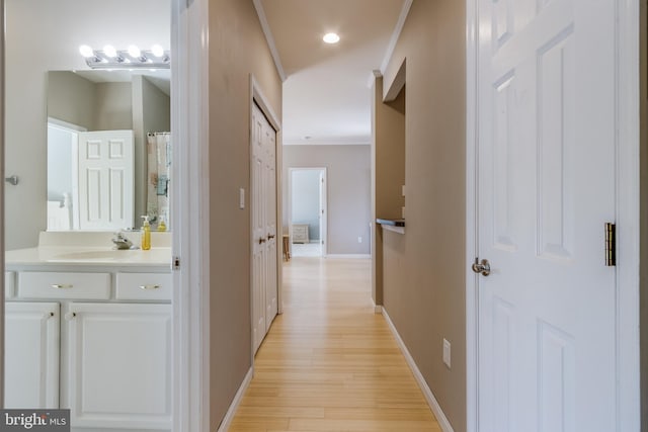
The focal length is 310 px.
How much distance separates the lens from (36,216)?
2016 millimetres

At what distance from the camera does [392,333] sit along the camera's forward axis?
2809mm

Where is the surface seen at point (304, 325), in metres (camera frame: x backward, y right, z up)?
(-3.03, -0.20, -1.08)

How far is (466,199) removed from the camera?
49.9 inches

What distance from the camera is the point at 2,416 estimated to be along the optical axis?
79 cm

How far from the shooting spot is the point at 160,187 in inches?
83.7

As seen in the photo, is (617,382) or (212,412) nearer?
(617,382)

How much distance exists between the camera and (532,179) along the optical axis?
0.90 m

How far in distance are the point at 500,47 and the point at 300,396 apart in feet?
6.61

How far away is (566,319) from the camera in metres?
0.77

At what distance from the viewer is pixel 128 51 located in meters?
2.07

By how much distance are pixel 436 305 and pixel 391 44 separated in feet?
7.75

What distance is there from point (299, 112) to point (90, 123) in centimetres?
329

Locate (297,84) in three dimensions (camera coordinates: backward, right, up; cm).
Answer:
(-379, -33, 163)

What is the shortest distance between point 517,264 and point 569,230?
0.23 meters

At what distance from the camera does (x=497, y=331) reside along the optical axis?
1083mm

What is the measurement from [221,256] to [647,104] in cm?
151

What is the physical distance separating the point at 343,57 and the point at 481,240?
8.57ft

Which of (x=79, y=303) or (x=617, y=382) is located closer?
(x=617, y=382)

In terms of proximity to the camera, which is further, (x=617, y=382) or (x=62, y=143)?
(x=62, y=143)

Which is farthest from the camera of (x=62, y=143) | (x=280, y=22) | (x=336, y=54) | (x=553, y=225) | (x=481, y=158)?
(x=336, y=54)

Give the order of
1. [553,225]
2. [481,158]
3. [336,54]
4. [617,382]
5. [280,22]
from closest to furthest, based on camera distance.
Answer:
[617,382]
[553,225]
[481,158]
[280,22]
[336,54]

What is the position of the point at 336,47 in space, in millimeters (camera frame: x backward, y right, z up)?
(-2906, 120, 1601)
